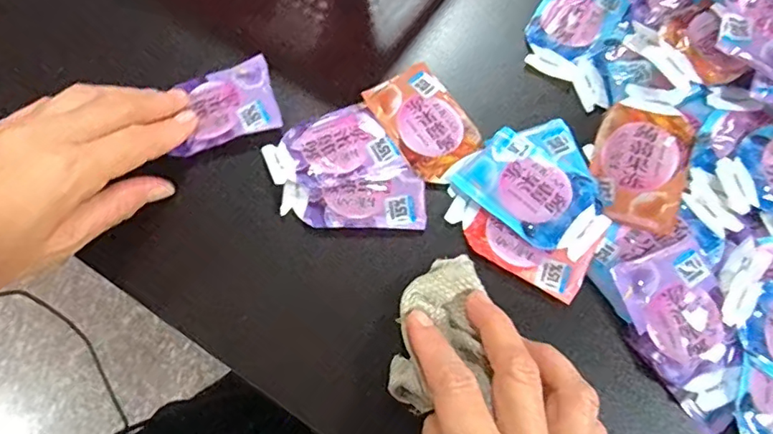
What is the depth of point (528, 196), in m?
0.28
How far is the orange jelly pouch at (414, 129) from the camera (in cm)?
30.9
